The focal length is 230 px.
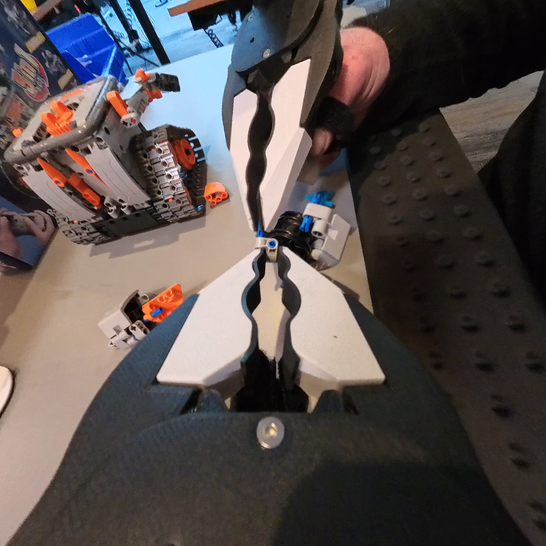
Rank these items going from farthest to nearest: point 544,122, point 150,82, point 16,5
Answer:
point 16,5
point 150,82
point 544,122

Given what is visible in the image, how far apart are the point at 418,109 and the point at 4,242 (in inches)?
19.04

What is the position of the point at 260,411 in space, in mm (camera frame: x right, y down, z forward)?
(-9, 98, 163)

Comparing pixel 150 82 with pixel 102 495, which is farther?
pixel 150 82

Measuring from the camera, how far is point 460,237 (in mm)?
168

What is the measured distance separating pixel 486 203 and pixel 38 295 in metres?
0.460

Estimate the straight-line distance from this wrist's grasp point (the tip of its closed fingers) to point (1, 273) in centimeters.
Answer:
39.7

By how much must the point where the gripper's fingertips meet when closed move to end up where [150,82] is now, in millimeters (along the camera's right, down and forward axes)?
(-130, -186, 91)

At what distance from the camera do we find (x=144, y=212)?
24.5cm

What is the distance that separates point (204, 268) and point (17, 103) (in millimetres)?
333

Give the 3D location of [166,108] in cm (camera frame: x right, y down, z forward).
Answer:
(-19.6, -30.2, 42.1)

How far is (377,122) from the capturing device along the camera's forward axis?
0.233m

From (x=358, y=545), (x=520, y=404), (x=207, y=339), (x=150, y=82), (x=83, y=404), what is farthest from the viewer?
(x=150, y=82)

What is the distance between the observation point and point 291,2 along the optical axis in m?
0.142

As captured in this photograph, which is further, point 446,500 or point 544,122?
point 544,122

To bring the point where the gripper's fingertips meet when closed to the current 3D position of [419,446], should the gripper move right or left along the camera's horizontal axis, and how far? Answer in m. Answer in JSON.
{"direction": "right", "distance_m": 0.032}

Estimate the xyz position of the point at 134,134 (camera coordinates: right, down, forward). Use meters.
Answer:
(-0.140, -0.140, 0.231)

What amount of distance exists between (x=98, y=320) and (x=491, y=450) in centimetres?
31.6

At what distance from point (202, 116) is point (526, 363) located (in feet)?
1.547

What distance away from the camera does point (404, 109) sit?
0.745ft

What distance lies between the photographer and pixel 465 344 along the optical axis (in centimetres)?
13.8

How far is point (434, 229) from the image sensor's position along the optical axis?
17.6cm

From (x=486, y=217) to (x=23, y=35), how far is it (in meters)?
0.573

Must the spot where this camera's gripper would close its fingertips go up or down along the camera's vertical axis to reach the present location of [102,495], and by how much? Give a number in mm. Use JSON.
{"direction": "down", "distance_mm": 55}

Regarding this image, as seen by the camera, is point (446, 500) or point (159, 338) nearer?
point (446, 500)

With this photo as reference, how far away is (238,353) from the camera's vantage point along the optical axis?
70 millimetres

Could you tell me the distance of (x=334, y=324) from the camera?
80 mm
